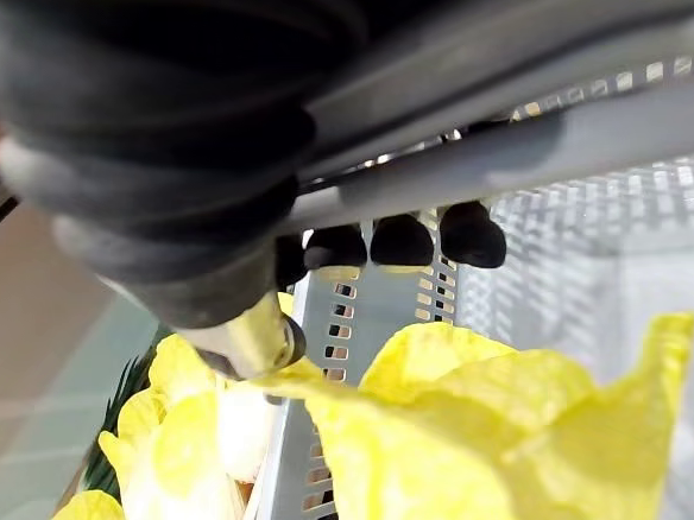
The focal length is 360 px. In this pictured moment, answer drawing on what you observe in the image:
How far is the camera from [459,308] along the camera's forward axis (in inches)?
13.13

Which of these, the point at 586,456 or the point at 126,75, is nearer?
the point at 126,75

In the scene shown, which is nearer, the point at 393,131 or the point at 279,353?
the point at 393,131

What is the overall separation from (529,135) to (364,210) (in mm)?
34

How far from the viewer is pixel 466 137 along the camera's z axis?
7.0 centimetres

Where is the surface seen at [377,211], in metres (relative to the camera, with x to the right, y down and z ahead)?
(0.007, -0.011, 0.081)

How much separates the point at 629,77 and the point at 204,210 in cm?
7.2

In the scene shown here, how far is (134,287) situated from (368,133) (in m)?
0.049

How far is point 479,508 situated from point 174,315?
0.096 meters

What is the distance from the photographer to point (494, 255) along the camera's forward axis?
0.123m

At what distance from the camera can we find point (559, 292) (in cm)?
29.3

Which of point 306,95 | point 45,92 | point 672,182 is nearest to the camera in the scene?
point 45,92

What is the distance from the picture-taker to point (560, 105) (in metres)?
0.066

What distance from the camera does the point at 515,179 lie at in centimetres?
6.7

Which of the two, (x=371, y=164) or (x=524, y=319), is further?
(x=524, y=319)

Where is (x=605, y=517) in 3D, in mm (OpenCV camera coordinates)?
(70, 70, 98)

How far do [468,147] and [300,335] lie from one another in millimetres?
74

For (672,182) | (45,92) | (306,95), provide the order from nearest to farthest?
(45,92)
(306,95)
(672,182)

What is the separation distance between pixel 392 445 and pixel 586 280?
247 millimetres

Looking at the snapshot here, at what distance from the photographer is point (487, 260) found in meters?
0.124

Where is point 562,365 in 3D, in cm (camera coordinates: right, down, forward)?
(7.5, 3.7, 12.8)

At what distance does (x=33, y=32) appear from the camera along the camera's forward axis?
35 millimetres

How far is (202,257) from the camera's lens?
0.058m
